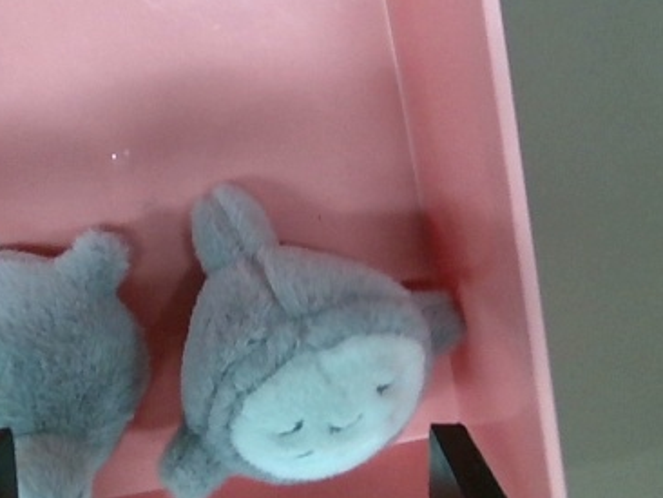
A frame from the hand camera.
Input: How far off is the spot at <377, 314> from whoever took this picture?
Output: 23.3 centimetres.
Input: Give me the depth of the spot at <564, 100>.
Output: 27.0 centimetres.
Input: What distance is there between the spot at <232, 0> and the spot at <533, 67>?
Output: 11.5 centimetres.
